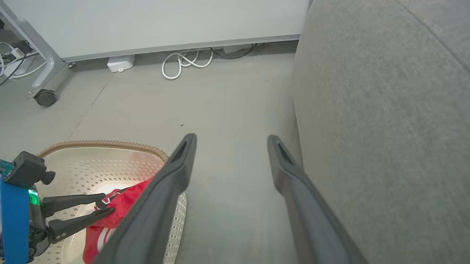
- Teleop here, how wide is the caster wheel at (44,97) so I can set the jaws? Round it. Say it as you would aloud.
- Seven centimetres.
- What is the distance between the small white box at (119,63) and the red garment at (119,199), measured point to point? Round it. Say it as you would aloud.
- Sixty-one centimetres.
- Is it the red garment or the caster wheel at (44,97) that's closer to the camera?
- The red garment.
- Depth of the small white box at (119,63) from the viewer? Round it. Say it as you would aloud.
- Sixty-nine centimetres.
